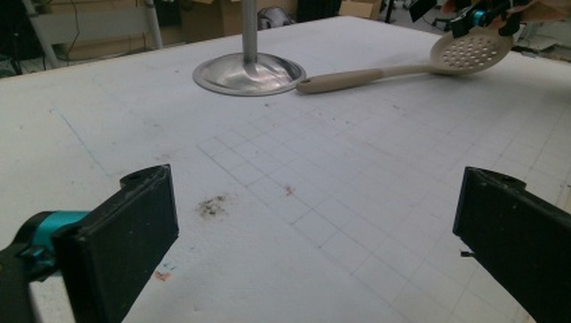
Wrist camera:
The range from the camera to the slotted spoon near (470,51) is 413 millimeters.
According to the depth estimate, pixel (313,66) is 430 millimeters from the camera.
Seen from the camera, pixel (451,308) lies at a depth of 151 millimeters.
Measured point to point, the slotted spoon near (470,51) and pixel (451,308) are 393 millimeters apart.
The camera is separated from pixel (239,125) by 287 millimeters.
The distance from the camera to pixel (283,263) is 169 millimeters.
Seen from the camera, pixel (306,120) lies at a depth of 302 millimeters.
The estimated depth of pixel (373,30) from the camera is 630 millimeters.
